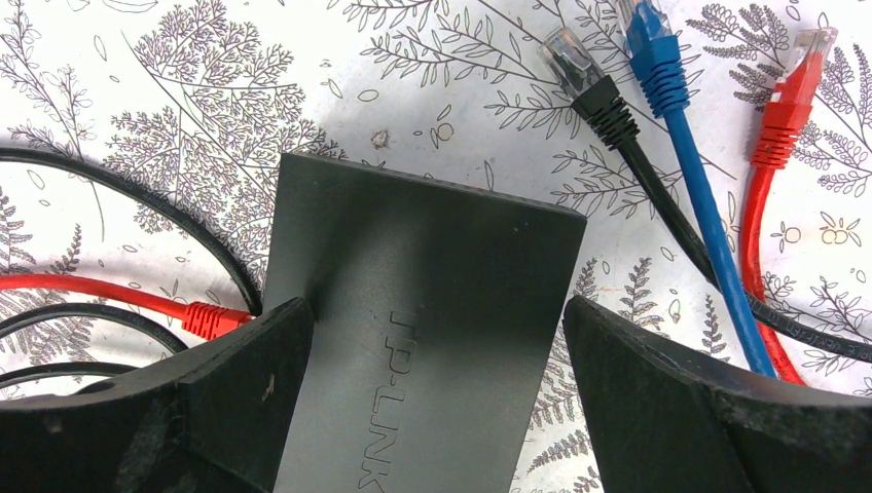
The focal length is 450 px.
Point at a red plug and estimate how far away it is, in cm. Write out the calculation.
Location: (789, 107)
Edge pixels: (773, 89), (810, 102)
Size in the image = √((810 − 773)² + (102 − 89)²) = 39 px
True size ≈ 1.2 cm
Depth = focal length × true size / size in the image = 450 × 1.2 / 39 = 13.8 cm
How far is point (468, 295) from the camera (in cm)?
14.9
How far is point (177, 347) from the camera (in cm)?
17.3
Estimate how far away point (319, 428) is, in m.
0.164
